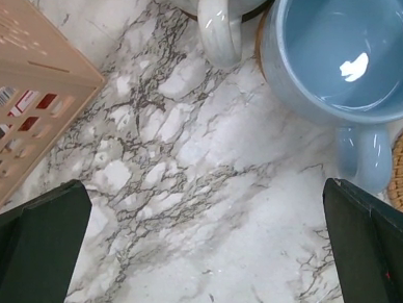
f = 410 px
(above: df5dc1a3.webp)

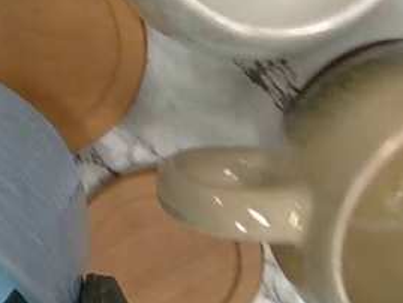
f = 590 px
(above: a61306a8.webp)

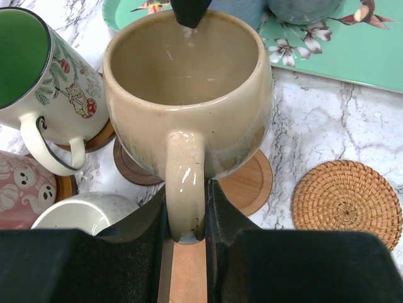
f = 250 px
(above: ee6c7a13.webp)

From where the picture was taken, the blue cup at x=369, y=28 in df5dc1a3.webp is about 10.0 inches away.
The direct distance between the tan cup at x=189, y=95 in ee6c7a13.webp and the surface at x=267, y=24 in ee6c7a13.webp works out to 7.8 inches.
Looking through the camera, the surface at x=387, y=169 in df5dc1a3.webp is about 7.8 inches away.
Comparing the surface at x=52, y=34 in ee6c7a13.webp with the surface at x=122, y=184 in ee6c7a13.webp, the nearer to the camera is the surface at x=52, y=34 in ee6c7a13.webp.
